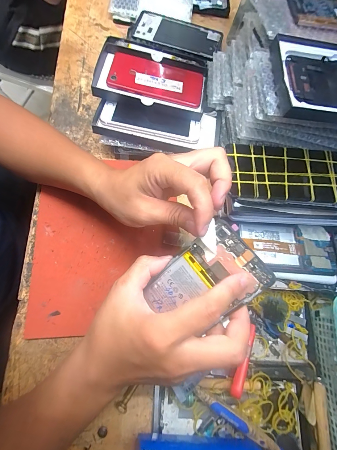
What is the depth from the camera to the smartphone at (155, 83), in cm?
37.3
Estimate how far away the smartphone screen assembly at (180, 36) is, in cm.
42.5
